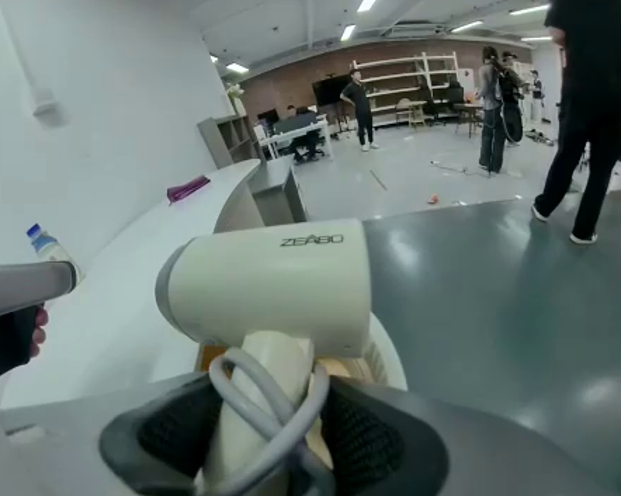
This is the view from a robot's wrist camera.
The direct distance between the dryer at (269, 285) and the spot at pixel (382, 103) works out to 648 cm.
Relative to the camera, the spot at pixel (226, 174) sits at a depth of 74 cm.
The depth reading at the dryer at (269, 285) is 8 cm.
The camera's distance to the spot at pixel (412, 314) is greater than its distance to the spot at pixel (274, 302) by 89 cm.
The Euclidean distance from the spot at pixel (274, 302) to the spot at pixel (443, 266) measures 137 cm.
